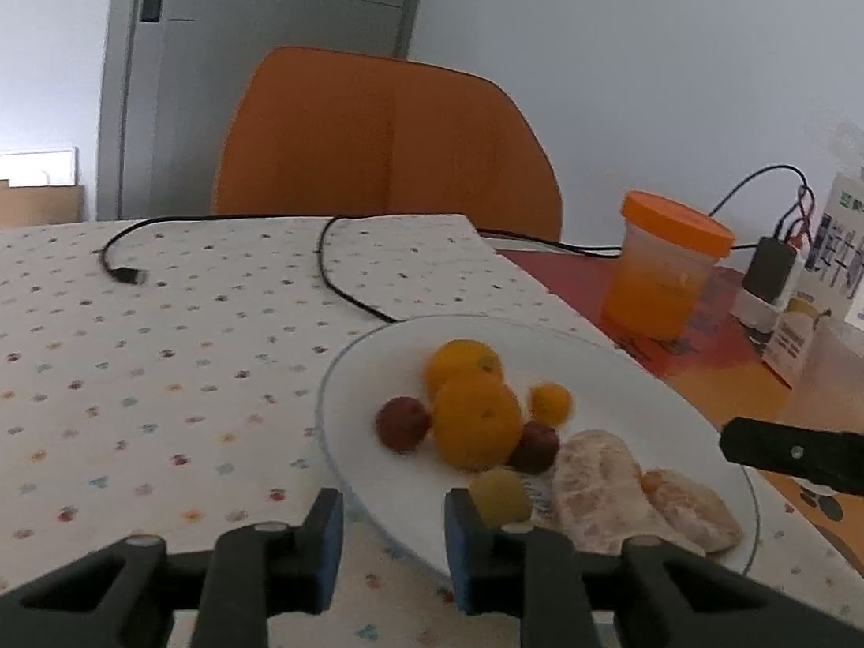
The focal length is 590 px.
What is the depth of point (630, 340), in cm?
45.4
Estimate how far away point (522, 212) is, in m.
0.759
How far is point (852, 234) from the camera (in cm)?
37.7
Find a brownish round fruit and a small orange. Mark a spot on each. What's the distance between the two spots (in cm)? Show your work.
Brownish round fruit: at (405, 418), depth ≈ 26.1 cm
Small orange: at (475, 410), depth ≈ 25.1 cm
Offset across the image ≈ 3.0 cm
Depth offset = 26.1 - 25.1 = 1.0 cm
Straight-line distance = sqrt(offset across the image^2 + depth offset^2) = sqrt(3.0^2 + 1.0^2) = 3.2 cm
